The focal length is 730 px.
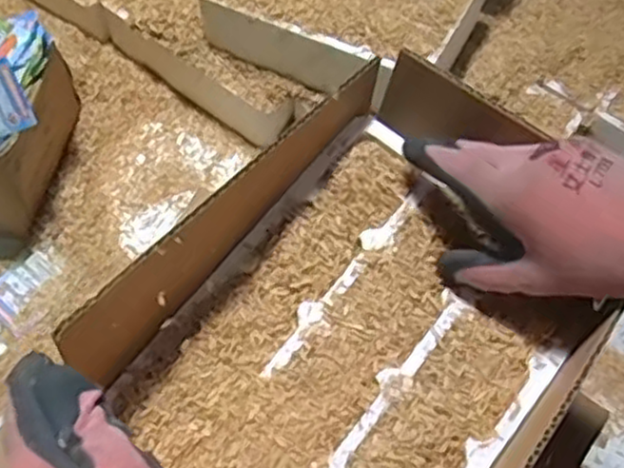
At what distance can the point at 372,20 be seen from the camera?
67.0cm

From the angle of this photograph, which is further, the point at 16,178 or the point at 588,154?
the point at 16,178

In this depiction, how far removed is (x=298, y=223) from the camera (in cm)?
43.1

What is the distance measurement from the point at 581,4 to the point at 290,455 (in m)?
0.64

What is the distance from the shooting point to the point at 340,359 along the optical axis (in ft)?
1.32

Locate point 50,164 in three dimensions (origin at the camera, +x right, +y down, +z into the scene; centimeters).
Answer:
(-25.2, -6.8, 70.6)

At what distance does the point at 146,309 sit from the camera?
335 millimetres

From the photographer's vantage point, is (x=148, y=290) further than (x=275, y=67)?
No

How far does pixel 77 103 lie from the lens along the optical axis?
75.9 cm

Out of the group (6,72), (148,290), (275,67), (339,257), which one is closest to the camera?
(148,290)

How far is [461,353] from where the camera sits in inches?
15.73

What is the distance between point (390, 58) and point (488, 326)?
32.0cm

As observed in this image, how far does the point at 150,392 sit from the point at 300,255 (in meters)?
0.11

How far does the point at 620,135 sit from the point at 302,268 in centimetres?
45.6

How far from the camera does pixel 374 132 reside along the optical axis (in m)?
0.45

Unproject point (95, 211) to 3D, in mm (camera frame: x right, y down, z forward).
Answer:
(-213, -23, 721)

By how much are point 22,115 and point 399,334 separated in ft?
1.28

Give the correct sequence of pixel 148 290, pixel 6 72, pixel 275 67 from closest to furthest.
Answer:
pixel 148 290 < pixel 6 72 < pixel 275 67

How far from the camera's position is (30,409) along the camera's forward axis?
11.52 inches

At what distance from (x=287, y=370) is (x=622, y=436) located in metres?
0.40

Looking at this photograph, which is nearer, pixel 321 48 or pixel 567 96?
pixel 321 48

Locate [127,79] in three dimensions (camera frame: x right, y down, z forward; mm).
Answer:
(-202, -171, 799)

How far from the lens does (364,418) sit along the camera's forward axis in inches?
15.42
